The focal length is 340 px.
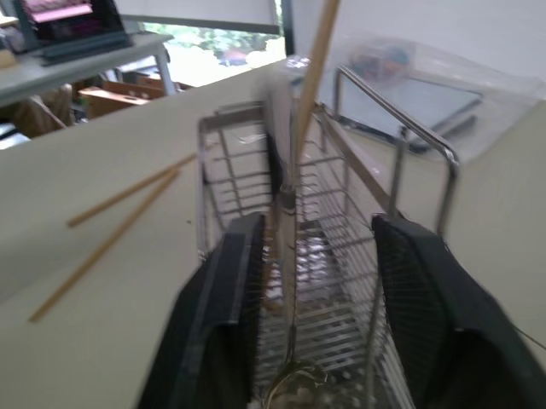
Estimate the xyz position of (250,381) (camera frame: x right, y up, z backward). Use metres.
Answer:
(-0.004, -0.038, -0.072)

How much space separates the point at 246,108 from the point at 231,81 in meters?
0.53

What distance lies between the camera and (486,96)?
1.706ft

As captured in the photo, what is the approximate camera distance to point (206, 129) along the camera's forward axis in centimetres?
22.7

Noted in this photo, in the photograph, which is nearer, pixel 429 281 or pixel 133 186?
pixel 429 281

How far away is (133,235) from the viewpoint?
1.203 feet

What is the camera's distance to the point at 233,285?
0.07m

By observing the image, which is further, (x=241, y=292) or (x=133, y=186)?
(x=133, y=186)

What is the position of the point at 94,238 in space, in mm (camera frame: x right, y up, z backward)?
(-193, -37, -371)

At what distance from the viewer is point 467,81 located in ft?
1.86

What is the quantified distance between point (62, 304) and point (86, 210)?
138 millimetres

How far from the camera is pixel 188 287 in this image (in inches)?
2.72

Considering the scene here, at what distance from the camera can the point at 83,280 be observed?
32.3cm

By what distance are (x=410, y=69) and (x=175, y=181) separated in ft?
1.52

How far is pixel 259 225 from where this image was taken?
8.7 centimetres

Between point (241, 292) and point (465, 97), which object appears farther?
point (465, 97)

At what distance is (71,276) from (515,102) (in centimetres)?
62.7

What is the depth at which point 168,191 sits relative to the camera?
1.392ft

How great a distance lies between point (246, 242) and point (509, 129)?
49.8 cm

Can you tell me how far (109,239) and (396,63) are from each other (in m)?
0.56

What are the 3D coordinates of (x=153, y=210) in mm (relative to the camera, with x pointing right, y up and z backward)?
(-137, -6, -398)
